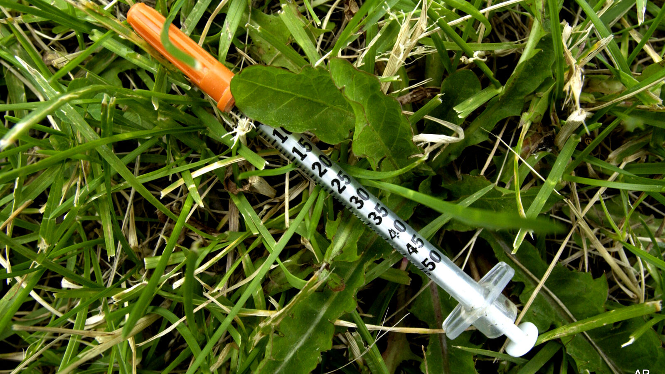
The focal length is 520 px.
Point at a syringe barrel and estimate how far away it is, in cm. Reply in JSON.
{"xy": [377, 216], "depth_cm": 10.4}
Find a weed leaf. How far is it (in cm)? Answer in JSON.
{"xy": [294, 101], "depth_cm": 10.0}
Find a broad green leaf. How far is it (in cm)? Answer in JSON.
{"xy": [506, 100], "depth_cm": 10.8}
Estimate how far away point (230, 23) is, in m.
0.111
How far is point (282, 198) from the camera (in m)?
0.115
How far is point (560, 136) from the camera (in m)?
0.109
